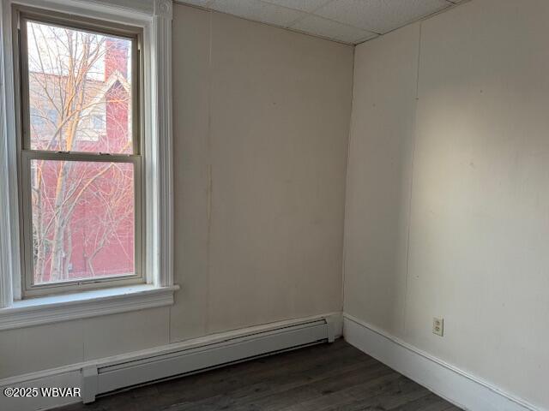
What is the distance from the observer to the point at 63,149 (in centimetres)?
228

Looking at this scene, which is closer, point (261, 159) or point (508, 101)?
point (508, 101)

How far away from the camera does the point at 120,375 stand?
2.36 metres

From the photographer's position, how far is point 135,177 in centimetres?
249

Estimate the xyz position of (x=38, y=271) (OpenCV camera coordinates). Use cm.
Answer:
(-140, 39, 228)

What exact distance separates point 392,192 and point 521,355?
4.16 ft

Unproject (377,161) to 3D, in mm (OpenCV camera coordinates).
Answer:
(789, -337, 2943)

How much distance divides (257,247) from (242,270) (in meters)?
0.20

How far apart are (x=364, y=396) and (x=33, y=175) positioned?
2.40 m

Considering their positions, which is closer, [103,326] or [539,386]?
[539,386]

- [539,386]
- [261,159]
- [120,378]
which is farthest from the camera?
[261,159]

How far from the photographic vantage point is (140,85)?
2.46 meters

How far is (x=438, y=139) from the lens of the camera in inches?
98.3

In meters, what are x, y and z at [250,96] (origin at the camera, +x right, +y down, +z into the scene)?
(-0.17, -0.78, 2.75)

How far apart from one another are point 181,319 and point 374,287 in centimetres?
146

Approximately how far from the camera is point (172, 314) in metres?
2.58

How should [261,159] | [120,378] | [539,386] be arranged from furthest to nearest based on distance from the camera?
[261,159] → [120,378] → [539,386]

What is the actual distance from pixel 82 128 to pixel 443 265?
94.7 inches

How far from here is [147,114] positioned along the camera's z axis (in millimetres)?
2477

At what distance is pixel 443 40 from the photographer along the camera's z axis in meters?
2.45

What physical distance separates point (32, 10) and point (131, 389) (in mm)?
2304

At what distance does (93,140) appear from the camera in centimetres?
236
